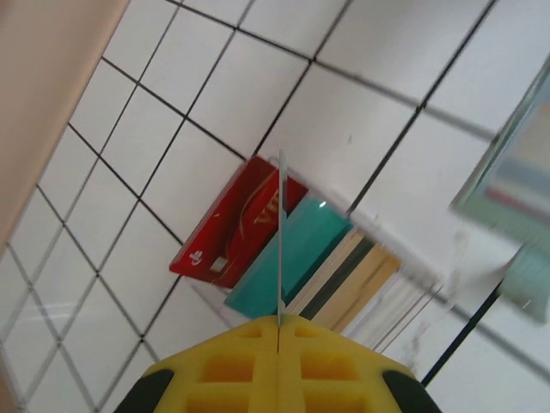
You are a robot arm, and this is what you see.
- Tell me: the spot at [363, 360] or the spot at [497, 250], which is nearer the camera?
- The spot at [363, 360].
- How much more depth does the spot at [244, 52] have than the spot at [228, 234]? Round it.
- 0.10 meters.
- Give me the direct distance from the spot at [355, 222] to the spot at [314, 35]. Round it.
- 0.16 meters.
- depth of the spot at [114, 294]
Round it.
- 0.36 meters.
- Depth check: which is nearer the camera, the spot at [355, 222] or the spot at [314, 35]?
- The spot at [355, 222].
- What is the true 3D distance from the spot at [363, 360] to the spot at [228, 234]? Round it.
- 0.16 meters.
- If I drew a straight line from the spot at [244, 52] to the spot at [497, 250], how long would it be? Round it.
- 0.26 meters.
